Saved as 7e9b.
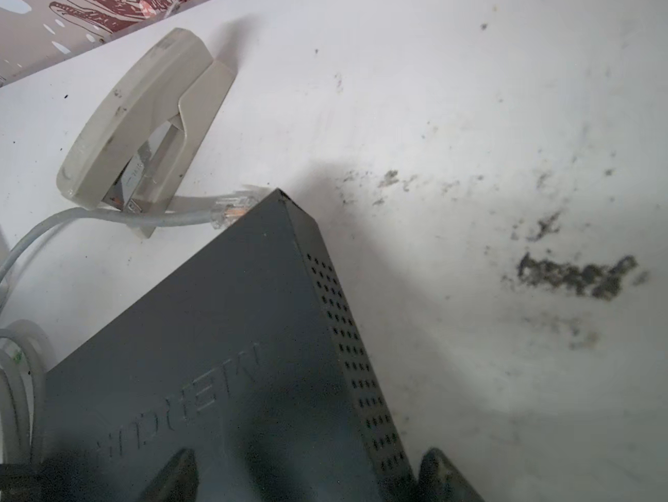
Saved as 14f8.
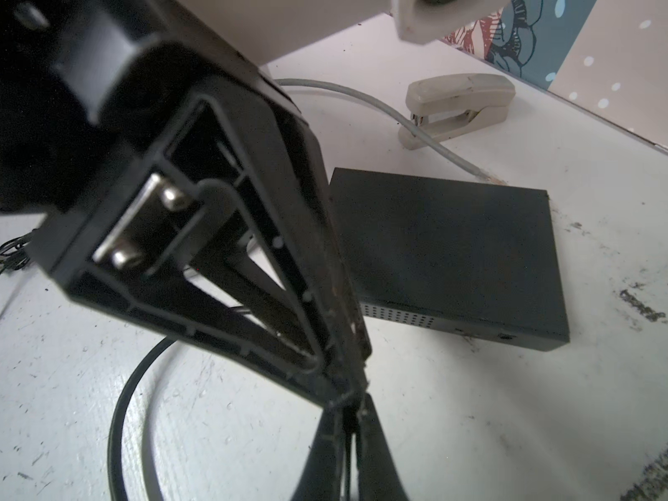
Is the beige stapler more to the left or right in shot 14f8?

right

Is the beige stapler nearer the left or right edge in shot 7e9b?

left

